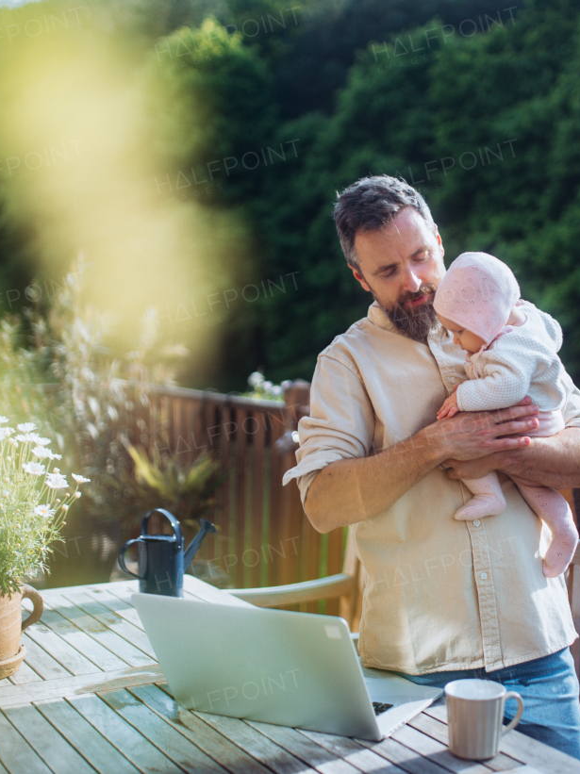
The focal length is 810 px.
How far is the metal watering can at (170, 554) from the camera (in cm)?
178.0
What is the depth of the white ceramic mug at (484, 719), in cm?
115.9
